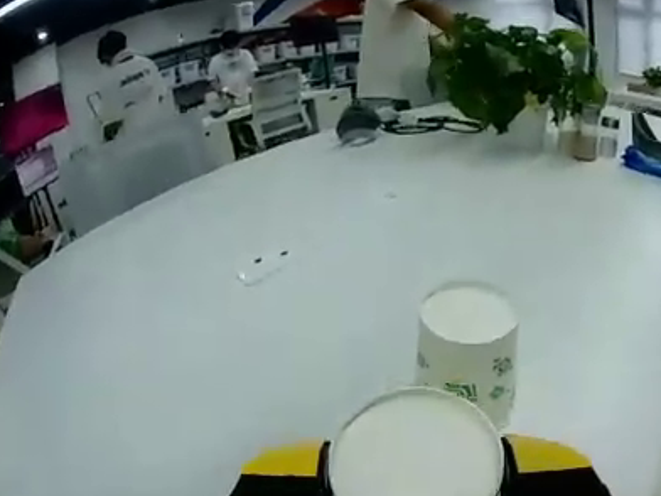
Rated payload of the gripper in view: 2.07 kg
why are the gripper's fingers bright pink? They aren't pink, the visible gripper parts are yellow and black.
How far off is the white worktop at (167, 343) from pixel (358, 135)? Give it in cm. 69.9 centimetres.
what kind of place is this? It looks like an office or lab workspace with people working in the background.
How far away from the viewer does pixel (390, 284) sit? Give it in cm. 34.6 centimetres.
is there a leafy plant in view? Yes, at the back of the table.
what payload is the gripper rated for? The gripper is rated for 2.07 kg.
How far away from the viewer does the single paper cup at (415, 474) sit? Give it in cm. 7.9 centimetres.
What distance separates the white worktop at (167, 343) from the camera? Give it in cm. 33.5 centimetres.
